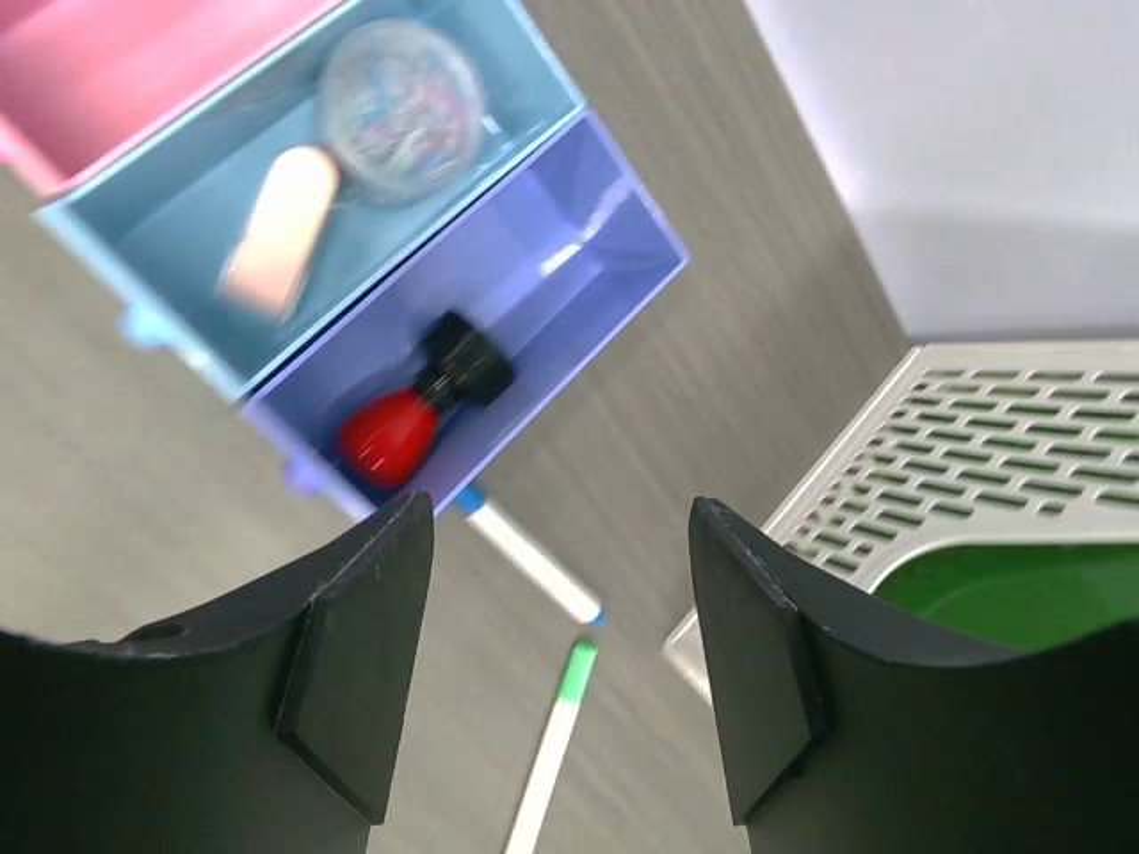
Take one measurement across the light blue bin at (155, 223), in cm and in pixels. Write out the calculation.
Real size ≈ 17.7 cm
Opposite edges: (126, 314), (538, 33)
Apparent size = √((538 − 126)² + (314 − 33)²) = 499 px
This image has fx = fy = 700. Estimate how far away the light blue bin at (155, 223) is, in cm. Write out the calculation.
Depth = focal length × real size ÷ apparent size = 700 × 17.7 ÷ 499 = 24.8 cm
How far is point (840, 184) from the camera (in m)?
0.413
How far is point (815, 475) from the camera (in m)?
0.418
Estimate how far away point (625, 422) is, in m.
0.366
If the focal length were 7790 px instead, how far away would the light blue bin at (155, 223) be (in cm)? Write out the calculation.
Depth = focal length × real size ÷ apparent size = 7790 × 17.7 ÷ 499 = 276.3 cm
